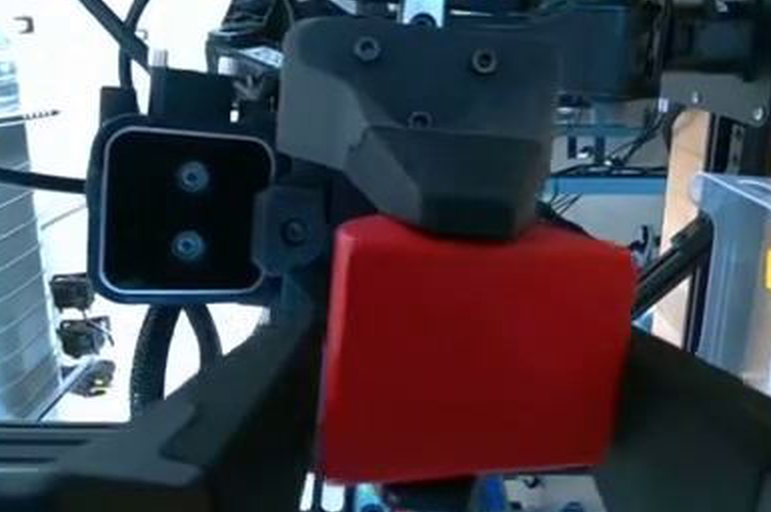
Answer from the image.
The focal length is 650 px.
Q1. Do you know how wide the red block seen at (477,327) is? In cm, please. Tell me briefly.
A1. Around 3.9 cm across.

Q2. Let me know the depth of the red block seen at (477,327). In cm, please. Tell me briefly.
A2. Its depth is about 8.2 cm.

